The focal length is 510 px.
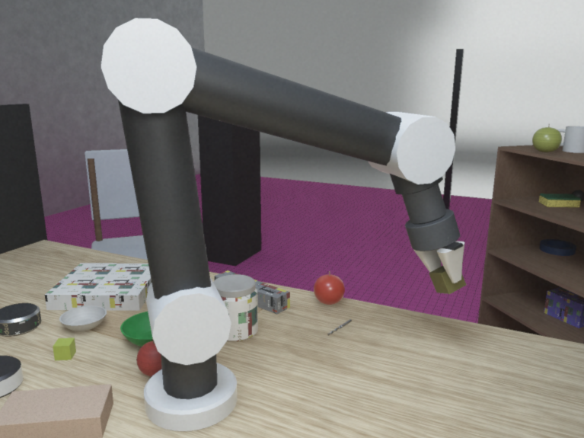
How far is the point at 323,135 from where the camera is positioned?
72.8 centimetres

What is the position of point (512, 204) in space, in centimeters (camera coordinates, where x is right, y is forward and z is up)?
(74.0, 169.7, 4.8)

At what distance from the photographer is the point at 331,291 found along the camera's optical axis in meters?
1.086

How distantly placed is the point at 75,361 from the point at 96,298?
7.99 inches

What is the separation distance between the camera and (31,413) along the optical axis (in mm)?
700

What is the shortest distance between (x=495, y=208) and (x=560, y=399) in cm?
106.8

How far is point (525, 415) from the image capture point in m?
0.754

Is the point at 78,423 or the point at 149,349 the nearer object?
the point at 78,423

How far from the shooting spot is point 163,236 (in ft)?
2.169

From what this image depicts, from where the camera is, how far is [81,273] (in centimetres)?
118.5

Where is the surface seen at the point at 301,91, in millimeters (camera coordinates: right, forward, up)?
(14, 703, 176)

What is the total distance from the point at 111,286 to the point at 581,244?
5.179ft

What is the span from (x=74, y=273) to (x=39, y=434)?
1.818 feet

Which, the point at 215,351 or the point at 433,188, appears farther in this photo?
the point at 433,188

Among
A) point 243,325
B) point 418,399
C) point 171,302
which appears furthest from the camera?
point 243,325

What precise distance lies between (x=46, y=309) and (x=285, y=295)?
510mm

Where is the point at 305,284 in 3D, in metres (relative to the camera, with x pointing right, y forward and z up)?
(0.079, 2.920, -0.377)

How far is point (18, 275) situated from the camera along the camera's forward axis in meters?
1.276

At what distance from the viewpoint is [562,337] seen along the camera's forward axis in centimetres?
157.4

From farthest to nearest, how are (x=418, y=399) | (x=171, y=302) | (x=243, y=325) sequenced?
(x=243, y=325), (x=418, y=399), (x=171, y=302)

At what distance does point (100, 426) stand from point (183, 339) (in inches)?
6.71

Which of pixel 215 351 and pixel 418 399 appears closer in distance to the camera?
pixel 215 351

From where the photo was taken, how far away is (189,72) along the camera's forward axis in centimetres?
60.0
